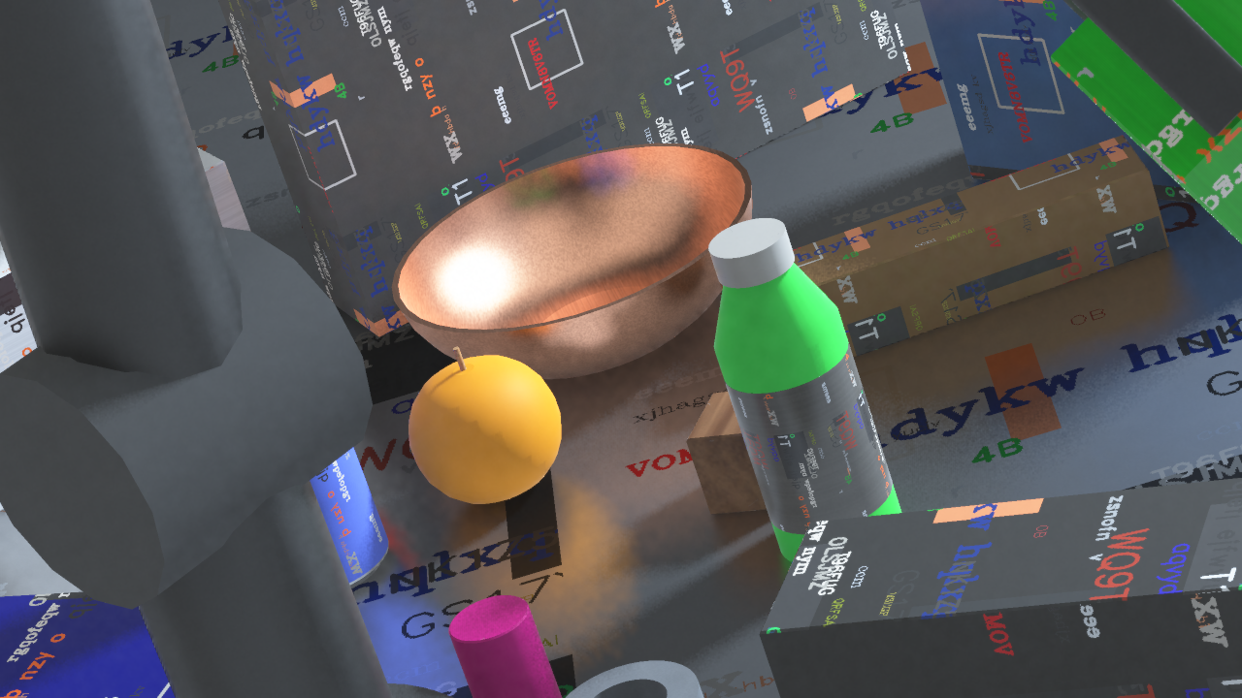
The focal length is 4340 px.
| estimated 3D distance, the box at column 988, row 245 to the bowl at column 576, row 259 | 0.23 m. |
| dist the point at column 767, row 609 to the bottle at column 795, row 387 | 0.09 m. |
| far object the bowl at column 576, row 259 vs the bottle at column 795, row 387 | The bowl. |
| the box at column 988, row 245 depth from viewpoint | 1.80 m. |
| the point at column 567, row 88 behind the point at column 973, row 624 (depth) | 0.50 m. |
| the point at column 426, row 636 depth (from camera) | 1.71 m. |
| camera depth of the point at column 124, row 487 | 1.44 m. |
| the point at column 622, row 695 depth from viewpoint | 1.60 m. |
